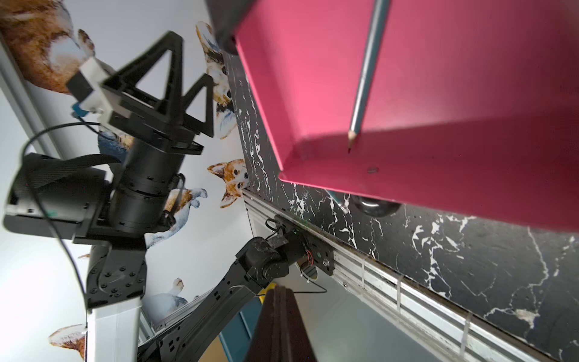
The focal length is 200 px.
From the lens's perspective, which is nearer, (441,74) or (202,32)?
(441,74)

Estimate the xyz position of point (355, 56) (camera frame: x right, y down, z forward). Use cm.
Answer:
(4.3, -6.8, 11.5)

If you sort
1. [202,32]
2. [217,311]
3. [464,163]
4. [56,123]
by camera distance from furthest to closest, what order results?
[202,32]
[56,123]
[217,311]
[464,163]

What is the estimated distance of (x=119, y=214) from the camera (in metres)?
0.231

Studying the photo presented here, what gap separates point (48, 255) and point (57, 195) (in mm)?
475

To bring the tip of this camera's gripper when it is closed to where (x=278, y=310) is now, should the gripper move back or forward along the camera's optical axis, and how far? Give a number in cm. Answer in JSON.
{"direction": "back", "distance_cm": 1.8}

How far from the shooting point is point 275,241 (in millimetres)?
439

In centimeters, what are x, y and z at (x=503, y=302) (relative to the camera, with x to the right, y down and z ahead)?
(22.9, 11.4, 20.8)

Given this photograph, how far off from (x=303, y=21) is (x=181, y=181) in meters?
0.224

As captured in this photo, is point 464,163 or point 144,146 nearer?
point 464,163

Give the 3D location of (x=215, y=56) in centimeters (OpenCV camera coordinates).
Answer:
(-18.9, -34.1, 58.3)

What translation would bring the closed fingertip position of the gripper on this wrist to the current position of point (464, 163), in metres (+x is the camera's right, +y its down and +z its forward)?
(0.092, -0.060, 0.006)

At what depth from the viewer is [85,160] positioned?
204 mm

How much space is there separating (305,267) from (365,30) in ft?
1.476

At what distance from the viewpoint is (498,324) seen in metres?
0.218

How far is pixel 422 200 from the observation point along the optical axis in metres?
0.089

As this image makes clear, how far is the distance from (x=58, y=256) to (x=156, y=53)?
0.604 meters

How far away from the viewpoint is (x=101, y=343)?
26.0 centimetres

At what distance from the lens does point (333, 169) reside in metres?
0.148

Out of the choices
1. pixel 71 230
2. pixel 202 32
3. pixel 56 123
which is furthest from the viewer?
pixel 202 32

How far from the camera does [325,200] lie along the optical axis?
1.272 feet

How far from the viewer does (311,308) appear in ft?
1.869

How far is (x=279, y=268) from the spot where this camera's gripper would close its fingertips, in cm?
32.8

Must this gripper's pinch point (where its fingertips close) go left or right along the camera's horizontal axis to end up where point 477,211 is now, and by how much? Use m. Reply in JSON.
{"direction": "right", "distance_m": 0.072}

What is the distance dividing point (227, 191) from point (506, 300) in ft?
2.134

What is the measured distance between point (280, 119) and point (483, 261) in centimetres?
25.1

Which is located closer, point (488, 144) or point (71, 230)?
point (488, 144)
